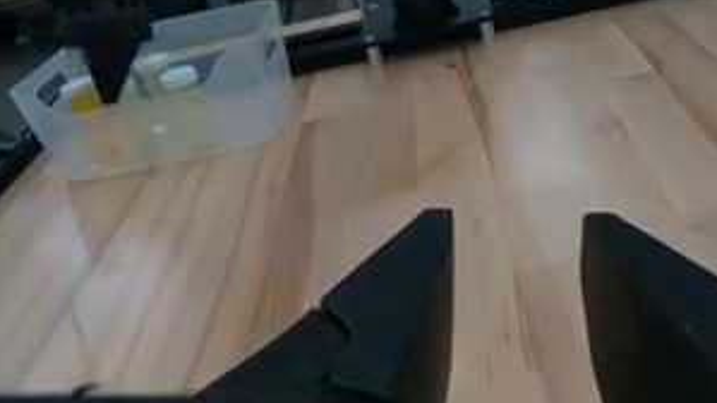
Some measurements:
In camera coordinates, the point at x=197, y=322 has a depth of 16.8 in.
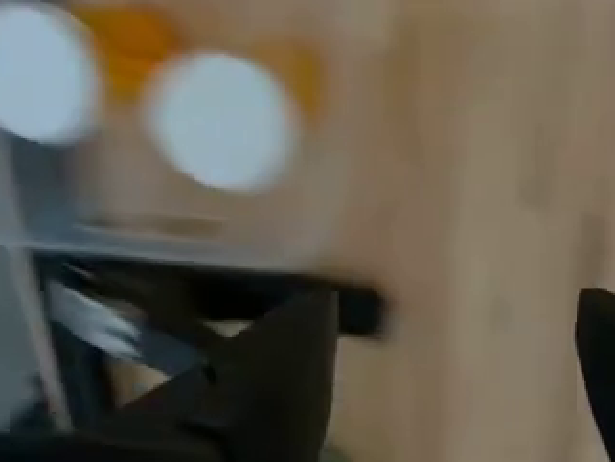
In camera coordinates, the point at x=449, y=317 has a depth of 10.9 in.
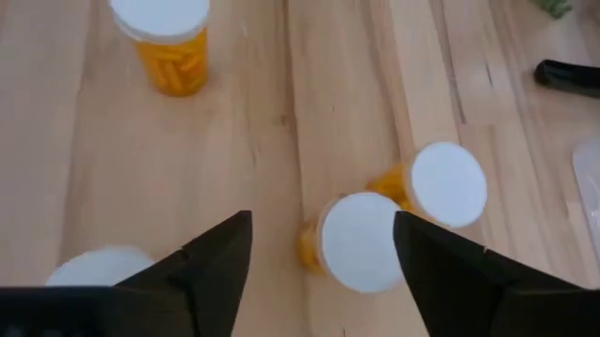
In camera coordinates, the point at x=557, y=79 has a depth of 11.0 in.
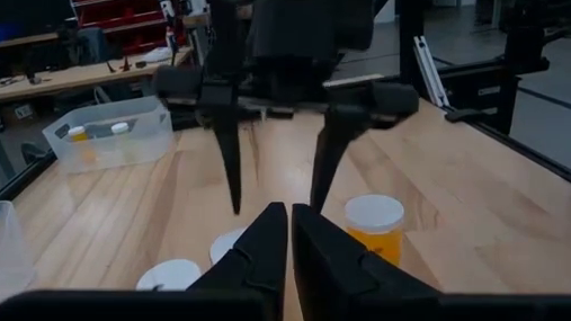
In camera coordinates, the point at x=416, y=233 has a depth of 14.3 in.
